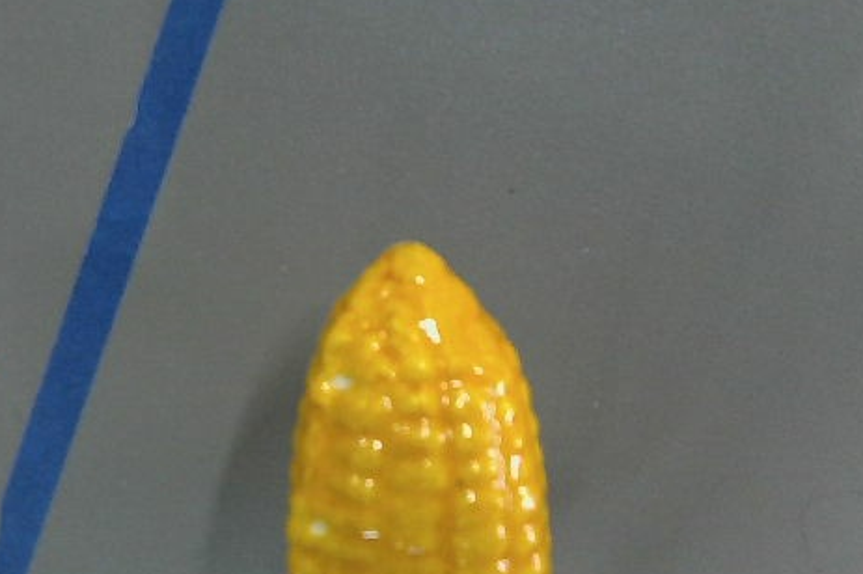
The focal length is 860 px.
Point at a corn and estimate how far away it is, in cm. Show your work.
Position in the image: (420, 528)
Edge pixels: (291, 474), (543, 474)
Size in pixels = 543 − 291 = 252 px
True size ≈ 3.8 cm
Depth = focal length × true size / size in pixels = 860 × 3.8 / 252 = 13.0 cm
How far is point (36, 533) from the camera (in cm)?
18.5
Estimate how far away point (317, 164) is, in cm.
17.2
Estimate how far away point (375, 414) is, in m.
0.126
